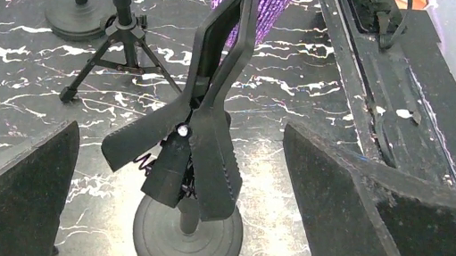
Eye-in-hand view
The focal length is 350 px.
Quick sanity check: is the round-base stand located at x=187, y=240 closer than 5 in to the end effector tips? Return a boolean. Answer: False
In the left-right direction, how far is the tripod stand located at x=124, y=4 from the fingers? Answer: 2.3 in to the left
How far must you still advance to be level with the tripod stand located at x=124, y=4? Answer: 7.8 in
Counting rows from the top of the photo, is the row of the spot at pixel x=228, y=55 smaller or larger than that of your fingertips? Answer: Smaller
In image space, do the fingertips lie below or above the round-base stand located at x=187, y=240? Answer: Above
